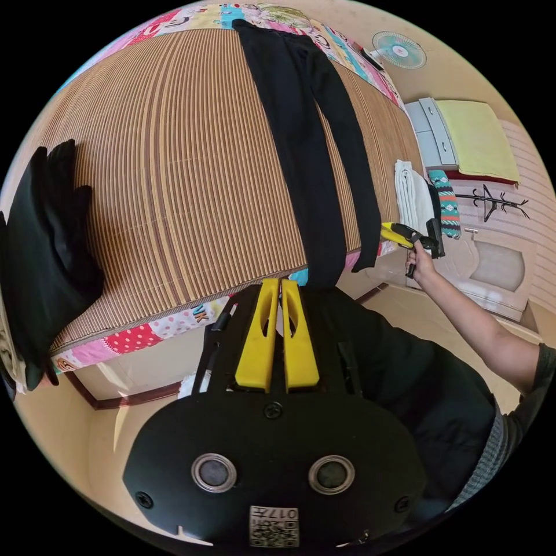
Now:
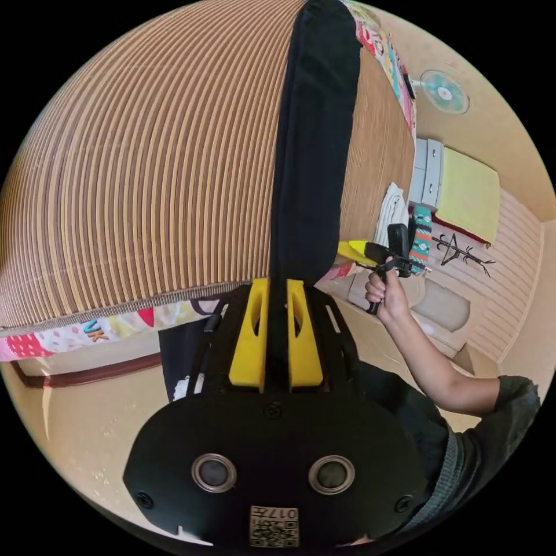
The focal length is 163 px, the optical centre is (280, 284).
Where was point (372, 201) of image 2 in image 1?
[382, 185]
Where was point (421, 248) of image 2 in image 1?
[448, 210]
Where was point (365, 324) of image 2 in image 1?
[425, 304]
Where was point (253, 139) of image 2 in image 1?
[271, 185]
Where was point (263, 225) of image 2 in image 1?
[295, 234]
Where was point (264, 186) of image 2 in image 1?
[288, 210]
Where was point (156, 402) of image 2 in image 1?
hidden
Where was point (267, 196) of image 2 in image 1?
[291, 215]
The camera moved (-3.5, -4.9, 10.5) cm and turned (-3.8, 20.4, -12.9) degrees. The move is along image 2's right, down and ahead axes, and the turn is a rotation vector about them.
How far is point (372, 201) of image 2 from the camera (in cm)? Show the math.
Match in image 1: (382, 185)
Lens distortion: too large to triangulate
Estimated depth: about 43.8 cm
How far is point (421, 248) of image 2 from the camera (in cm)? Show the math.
Match in image 1: (448, 210)
Lens distortion: too large to triangulate
Estimated depth: about 61.7 cm
